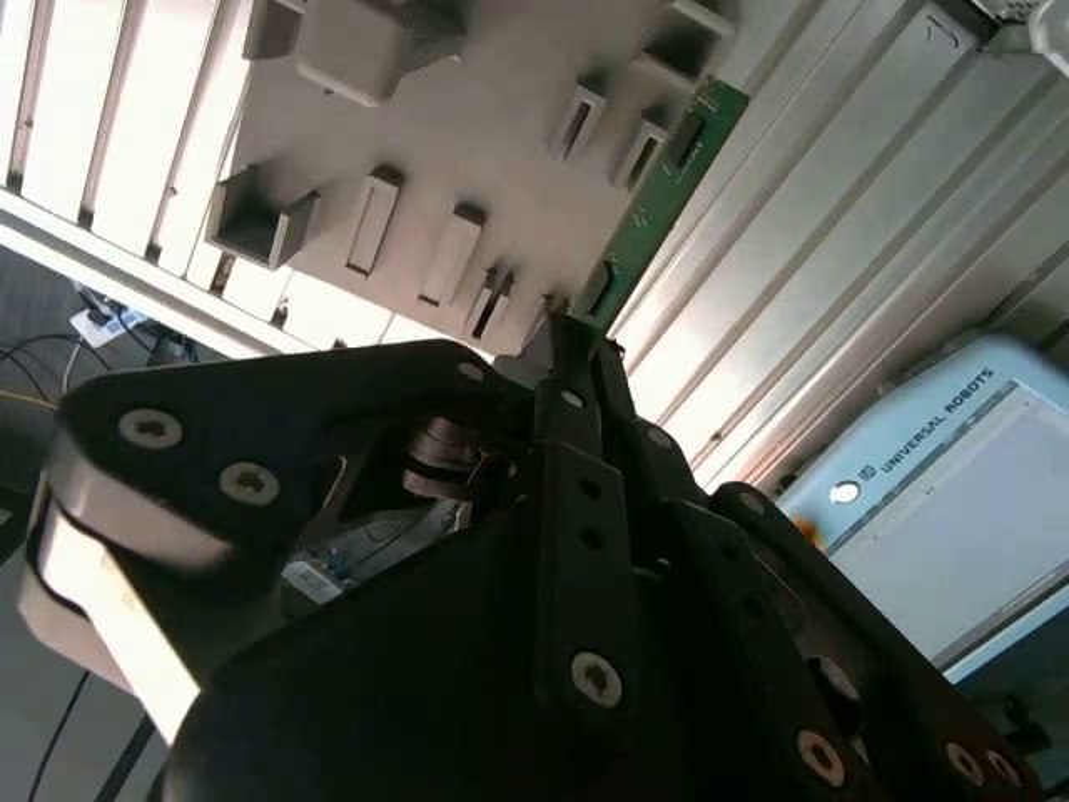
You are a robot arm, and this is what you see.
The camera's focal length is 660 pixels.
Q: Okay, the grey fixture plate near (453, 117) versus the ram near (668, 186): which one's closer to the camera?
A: the ram
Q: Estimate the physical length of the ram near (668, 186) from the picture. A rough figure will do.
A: 63 mm
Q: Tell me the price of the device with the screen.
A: I can't tell its price from the photo.
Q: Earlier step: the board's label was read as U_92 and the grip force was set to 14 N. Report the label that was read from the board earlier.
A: The board's label was read as U_92.
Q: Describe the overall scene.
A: A black robot gripper reaches over a grey fixture plate with raised slots and holders, with a narrow green circuit board at its fingertips. The plate rests on a slatted metal surface. A light blue Universal Robots device with a screen is at the right, and cables are visible at the left.
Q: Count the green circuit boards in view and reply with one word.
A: One
